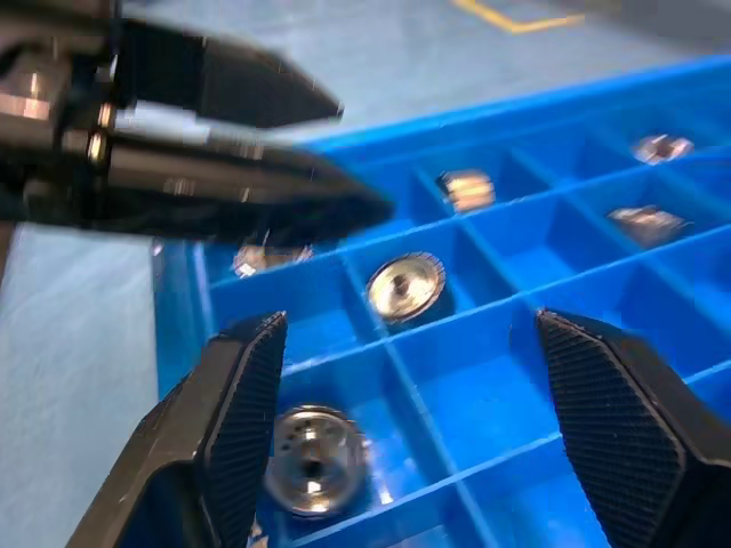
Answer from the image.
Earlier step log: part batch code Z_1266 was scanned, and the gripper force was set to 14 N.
- What is the depth value of the point at (57, 408)? Answer in metres. Use a full sentence.
- The z-distance from the camera to the point at (57, 408) is 0.190 metres.
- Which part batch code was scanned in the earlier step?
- The scanned part batch code was Z_1266.
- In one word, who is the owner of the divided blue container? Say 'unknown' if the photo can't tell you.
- Unknown
- Distance of the point @ (306, 458) from the lens? Answer in metres. Use a full sentence.
- The distance between the lens and the point @ (306, 458) is 0.145 metres.
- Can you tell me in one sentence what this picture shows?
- Dark gripper parts are held over a blue tray divided into compartments, some of which hold small metallic pieces.
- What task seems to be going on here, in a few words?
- Picking or sorting small metal parts
